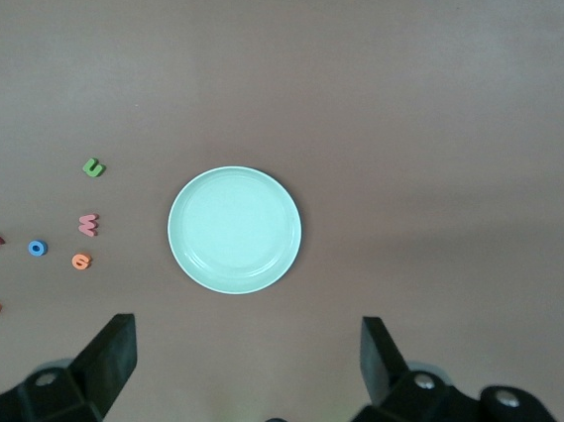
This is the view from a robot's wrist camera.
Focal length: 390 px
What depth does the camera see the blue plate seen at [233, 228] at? 59.3 cm
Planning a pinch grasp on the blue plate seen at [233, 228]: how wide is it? 19.9 cm
